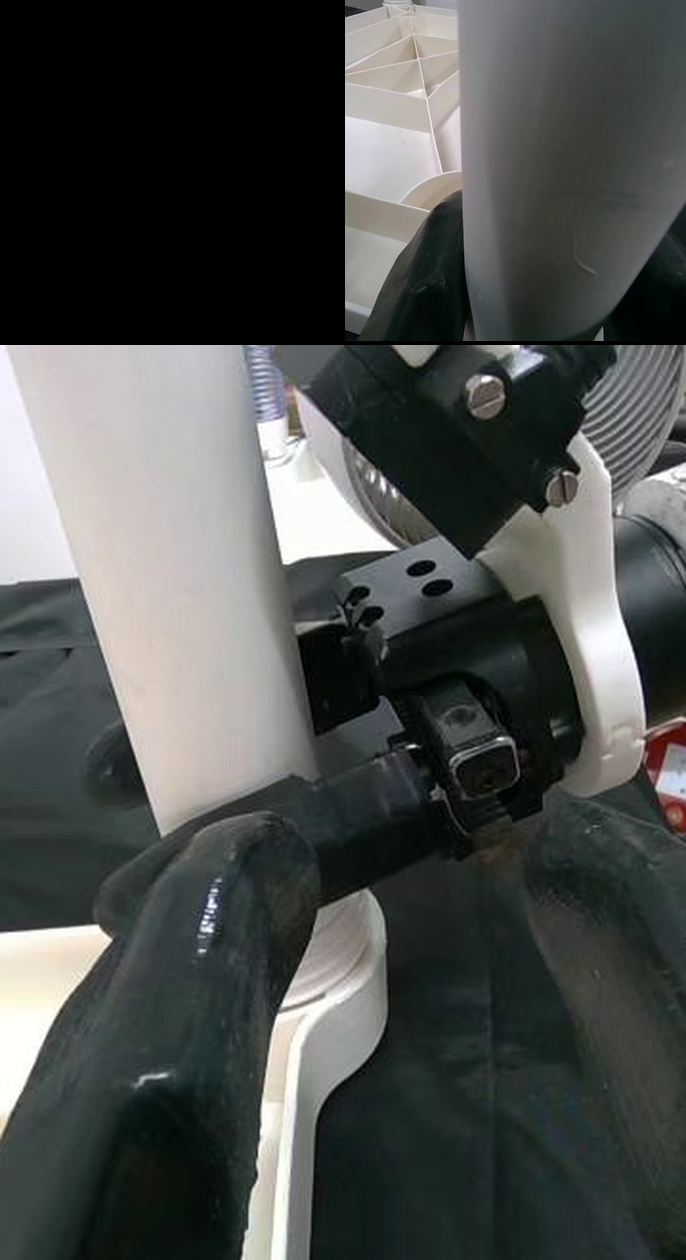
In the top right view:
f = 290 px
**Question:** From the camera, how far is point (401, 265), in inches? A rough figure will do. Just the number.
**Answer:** 2

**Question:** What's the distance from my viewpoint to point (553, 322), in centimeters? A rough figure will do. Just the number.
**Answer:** 6

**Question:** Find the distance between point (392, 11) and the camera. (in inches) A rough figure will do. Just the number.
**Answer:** 16

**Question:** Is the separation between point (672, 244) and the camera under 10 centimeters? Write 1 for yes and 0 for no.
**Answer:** 1

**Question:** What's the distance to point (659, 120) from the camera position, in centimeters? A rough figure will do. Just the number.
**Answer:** 5

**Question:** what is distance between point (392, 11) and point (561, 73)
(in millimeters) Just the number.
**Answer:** 471

